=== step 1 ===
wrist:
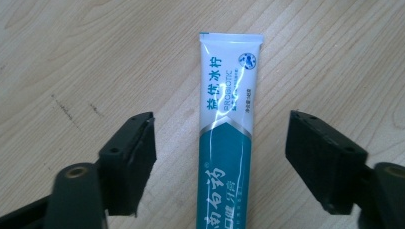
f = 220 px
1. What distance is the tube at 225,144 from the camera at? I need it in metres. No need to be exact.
0.14 metres
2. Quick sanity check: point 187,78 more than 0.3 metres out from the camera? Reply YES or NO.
NO
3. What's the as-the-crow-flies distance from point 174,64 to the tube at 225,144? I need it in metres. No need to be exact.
0.08 metres
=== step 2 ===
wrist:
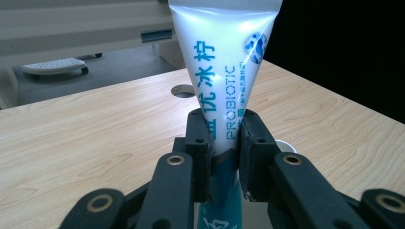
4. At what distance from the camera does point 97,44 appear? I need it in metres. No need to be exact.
1.24 metres
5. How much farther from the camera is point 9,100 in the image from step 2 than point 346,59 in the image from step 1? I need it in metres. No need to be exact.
1.08 metres
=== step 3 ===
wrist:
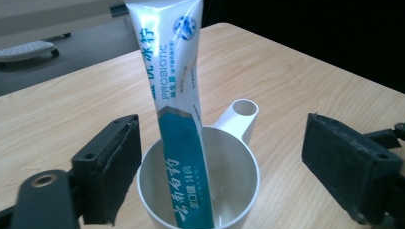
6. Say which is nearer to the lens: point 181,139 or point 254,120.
point 181,139
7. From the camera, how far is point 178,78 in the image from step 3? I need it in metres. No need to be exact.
0.12 metres
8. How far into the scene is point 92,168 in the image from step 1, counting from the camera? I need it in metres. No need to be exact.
0.07 metres
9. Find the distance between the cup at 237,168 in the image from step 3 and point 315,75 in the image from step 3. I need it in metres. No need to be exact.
0.31 metres
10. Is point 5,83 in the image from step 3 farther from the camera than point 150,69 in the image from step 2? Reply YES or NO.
NO
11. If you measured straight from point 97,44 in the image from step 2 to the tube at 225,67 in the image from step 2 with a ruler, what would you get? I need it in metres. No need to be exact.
1.37 metres
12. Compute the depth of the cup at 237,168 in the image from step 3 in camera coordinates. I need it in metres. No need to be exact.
0.16 metres
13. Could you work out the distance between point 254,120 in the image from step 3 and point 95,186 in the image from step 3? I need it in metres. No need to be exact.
0.14 metres
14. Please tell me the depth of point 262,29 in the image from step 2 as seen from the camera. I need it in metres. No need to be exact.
0.08 metres
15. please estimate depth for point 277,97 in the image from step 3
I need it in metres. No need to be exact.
0.34 metres
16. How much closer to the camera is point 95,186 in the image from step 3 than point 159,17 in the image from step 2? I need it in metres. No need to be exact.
1.29 metres
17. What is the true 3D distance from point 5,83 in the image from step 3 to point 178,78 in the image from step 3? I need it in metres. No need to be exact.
1.80 metres
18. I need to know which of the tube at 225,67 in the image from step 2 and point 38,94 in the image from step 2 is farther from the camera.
point 38,94 in the image from step 2
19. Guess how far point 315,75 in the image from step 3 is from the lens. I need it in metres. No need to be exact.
0.39 metres
